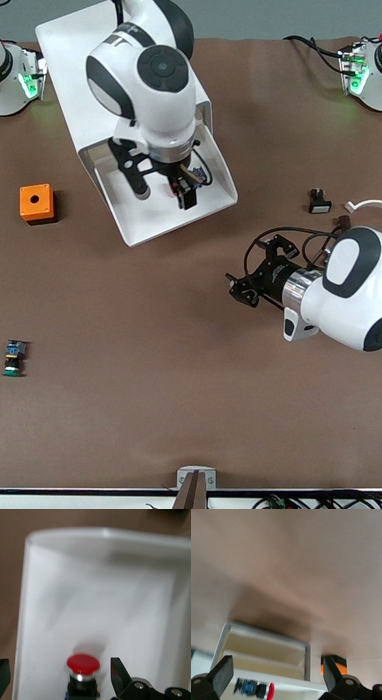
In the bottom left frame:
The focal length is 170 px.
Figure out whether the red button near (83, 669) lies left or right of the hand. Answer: Right.
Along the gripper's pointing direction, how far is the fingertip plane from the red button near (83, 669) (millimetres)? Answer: 70 millimetres.
